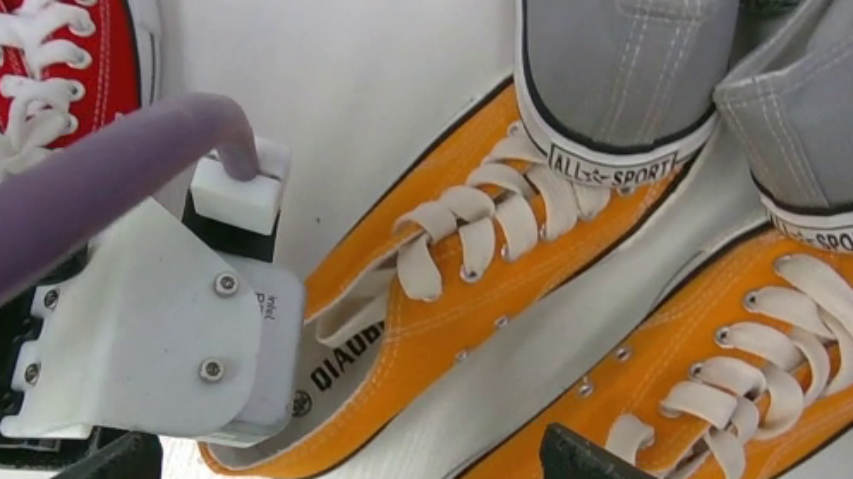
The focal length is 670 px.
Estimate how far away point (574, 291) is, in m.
0.291
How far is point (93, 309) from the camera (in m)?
0.144
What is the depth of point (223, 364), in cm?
14.1
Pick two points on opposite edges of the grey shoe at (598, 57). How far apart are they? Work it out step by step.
Actual size ≈ 6.6 cm
Opposite edges: (517, 57), (728, 57)
Apparent size = 728 - 517 = 211 px
